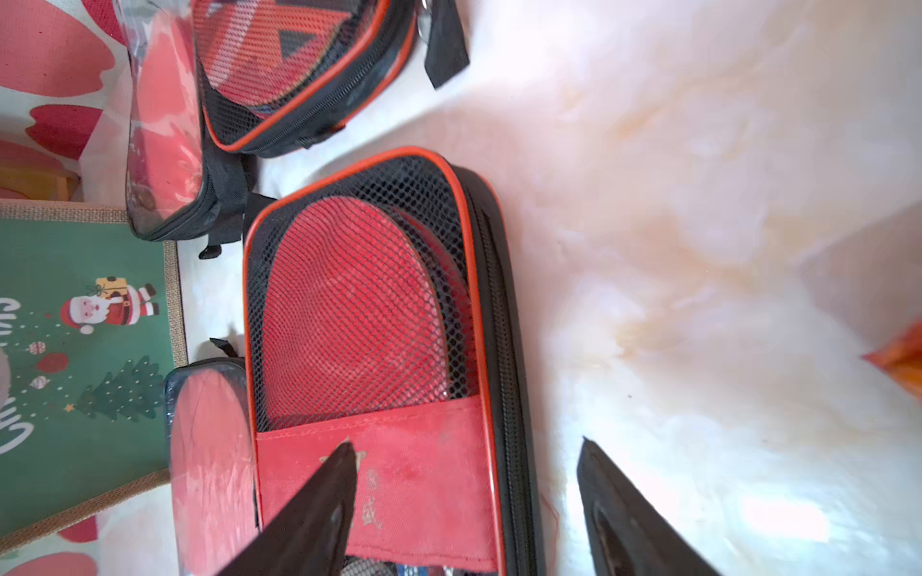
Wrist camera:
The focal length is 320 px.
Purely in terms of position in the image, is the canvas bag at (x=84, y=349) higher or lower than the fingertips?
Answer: The canvas bag at (x=84, y=349) is higher in the image.
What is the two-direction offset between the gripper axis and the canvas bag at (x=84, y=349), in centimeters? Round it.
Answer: It's 33 centimeters to the left and 9 centimeters down.
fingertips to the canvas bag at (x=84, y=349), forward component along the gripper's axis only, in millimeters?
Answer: About 163 millimeters along the axis.
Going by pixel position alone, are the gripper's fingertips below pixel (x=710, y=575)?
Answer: No.
